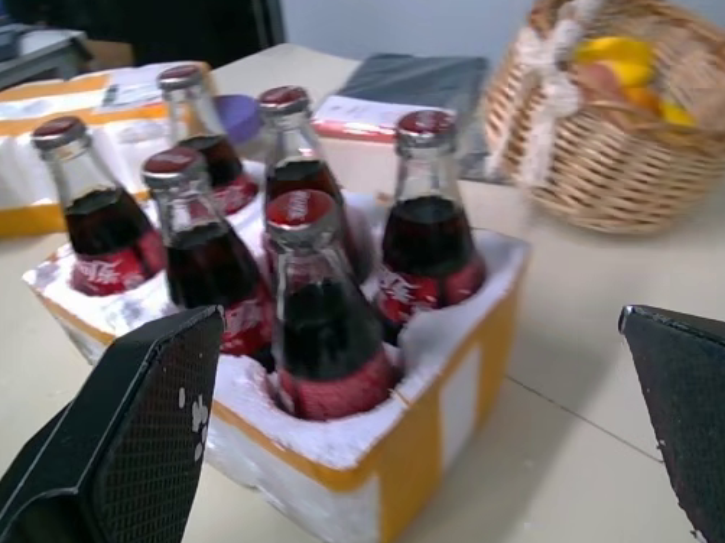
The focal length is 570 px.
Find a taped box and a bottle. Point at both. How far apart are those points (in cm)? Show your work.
Taped box: at (351, 477), depth ≈ 21.5 cm
Bottle: at (117, 244), depth ≈ 31.8 cm
Gap in the image plane ≈ 16.1 cm
Depth gap = 31.8 - 21.5 = 10.3 cm
Straight-line distance = √(gap in the image plane² + depth gap²) = √(16.1² + 10.3²) = 19.1 cm
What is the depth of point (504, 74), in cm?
42.8
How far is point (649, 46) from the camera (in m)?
0.466
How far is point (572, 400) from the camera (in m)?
0.337
